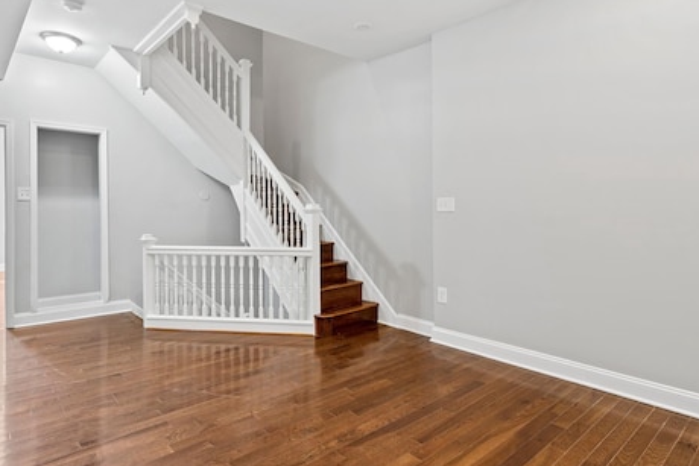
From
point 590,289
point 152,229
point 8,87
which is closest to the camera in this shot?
point 590,289

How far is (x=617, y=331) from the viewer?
2.88m

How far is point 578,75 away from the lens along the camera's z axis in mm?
2912

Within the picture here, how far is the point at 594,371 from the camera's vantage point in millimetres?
2977

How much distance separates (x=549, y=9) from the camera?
118 inches

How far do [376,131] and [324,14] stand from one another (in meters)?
1.44

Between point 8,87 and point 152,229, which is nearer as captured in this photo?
point 8,87

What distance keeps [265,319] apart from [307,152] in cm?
227

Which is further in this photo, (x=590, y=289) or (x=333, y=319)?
(x=333, y=319)

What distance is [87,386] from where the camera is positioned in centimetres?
269

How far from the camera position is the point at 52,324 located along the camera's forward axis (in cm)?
409

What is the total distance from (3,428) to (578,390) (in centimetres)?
347

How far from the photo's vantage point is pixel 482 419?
2.49 m

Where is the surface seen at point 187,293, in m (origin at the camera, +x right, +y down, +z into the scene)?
(-1.73, 0.63, 4.25)

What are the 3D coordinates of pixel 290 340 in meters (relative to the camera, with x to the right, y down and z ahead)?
(-0.55, 0.96, 3.73)

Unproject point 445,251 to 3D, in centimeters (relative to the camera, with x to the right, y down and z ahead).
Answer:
(82, 15, 372)

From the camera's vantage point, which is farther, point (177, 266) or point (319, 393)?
point (177, 266)

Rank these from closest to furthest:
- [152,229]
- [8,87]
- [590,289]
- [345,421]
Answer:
[345,421] → [590,289] → [8,87] → [152,229]

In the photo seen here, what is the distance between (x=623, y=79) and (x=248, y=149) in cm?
338

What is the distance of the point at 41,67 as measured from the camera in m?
3.96

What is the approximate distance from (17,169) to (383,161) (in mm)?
3790

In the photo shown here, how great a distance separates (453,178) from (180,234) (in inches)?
133

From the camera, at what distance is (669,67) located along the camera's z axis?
2.58 metres
